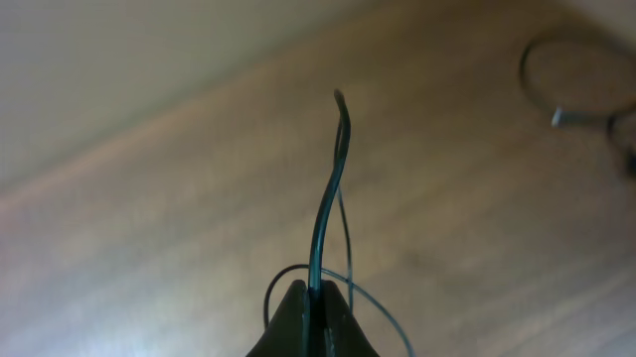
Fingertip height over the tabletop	28.6 centimeters.
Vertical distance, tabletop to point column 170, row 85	3.0 centimeters.
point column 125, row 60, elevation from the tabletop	10.0 centimeters.
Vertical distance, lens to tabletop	38.5 centimeters.
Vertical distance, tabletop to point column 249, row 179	0.0 centimeters.
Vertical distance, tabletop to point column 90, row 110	5.6 centimeters.
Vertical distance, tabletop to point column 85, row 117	4.8 centimeters.
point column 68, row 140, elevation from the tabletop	2.8 centimeters.
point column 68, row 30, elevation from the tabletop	16.6 centimeters.
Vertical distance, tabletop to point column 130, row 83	6.6 centimeters.
